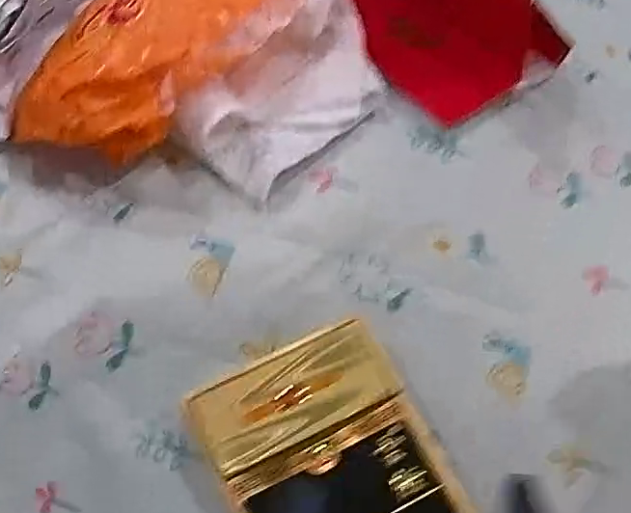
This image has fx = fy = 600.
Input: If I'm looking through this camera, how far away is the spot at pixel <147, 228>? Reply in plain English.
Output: The depth at the spot at pixel <147, 228> is 0.194 m.
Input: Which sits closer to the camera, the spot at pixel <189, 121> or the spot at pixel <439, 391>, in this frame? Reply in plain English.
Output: In the comparison between the spot at pixel <189, 121> and the spot at pixel <439, 391>, the closer to the camera is the spot at pixel <439, 391>.
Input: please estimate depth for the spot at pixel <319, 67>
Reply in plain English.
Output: The spot at pixel <319, 67> sits 0.209 m from the camera.
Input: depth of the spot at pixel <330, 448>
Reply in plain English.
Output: The distance between the lens and the spot at pixel <330, 448> is 0.148 m.
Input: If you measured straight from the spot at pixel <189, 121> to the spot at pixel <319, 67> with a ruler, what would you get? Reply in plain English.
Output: The spot at pixel <189, 121> and the spot at pixel <319, 67> are 0.051 m apart.
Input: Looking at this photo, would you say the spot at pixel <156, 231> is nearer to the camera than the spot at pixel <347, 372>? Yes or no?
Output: No.
